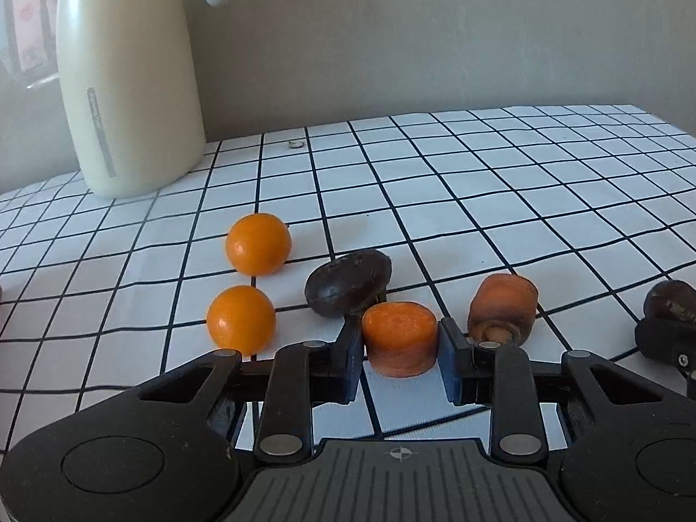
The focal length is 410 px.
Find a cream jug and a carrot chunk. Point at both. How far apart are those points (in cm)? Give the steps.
Cream jug: at (126, 49), depth ≈ 24.8 cm
Carrot chunk: at (399, 336), depth ≈ 13.6 cm
Gap across the image ≈ 28.3 cm
Depth gap = 24.8 - 13.6 = 11.2 cm
Distance = √(gap across the image² + depth gap²) = √(28.3² + 11.2²) = 30.4 cm
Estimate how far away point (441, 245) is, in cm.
24.8
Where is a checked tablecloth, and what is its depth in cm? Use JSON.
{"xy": [565, 202], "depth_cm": 29.2}
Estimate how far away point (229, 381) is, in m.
0.083
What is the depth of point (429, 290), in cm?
21.5
